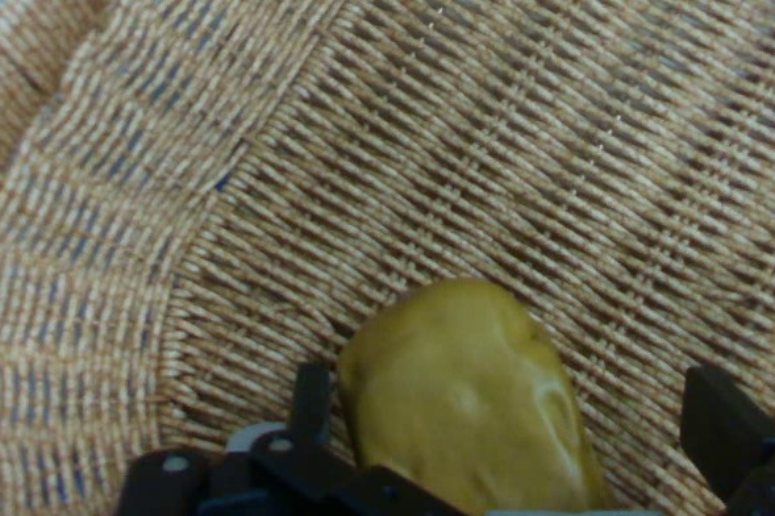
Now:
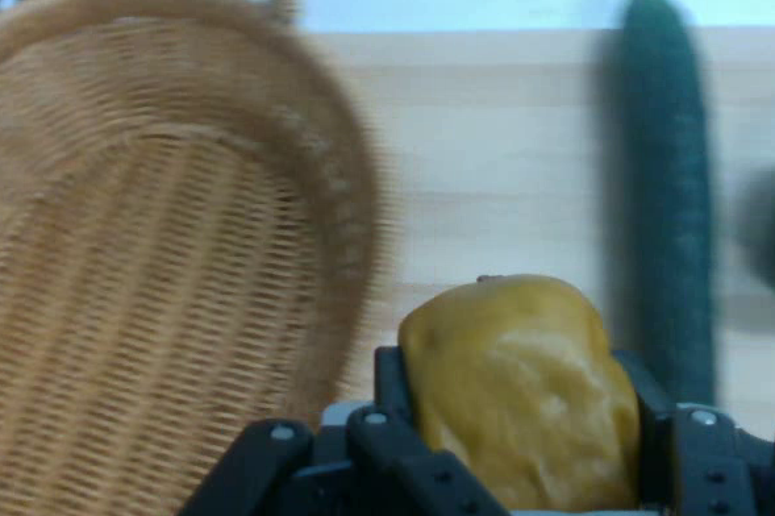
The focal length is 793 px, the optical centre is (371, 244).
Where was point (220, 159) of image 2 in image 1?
out of view
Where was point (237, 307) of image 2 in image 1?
out of view
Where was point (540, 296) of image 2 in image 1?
moved
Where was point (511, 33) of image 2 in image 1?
out of view
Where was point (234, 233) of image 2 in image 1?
out of view
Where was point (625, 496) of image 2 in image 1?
moved
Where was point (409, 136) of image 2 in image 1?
out of view
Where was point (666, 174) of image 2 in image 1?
out of view
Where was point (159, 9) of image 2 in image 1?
out of view
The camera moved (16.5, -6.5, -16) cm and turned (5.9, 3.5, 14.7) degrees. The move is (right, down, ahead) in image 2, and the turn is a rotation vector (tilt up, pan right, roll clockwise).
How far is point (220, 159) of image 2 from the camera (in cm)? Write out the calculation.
In image 1: out of view, so can't triangulate
Depth by eye ≈ 41.7 cm
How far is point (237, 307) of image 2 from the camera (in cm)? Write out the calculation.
In image 1: out of view, so can't triangulate
Depth by eye ≈ 39.5 cm
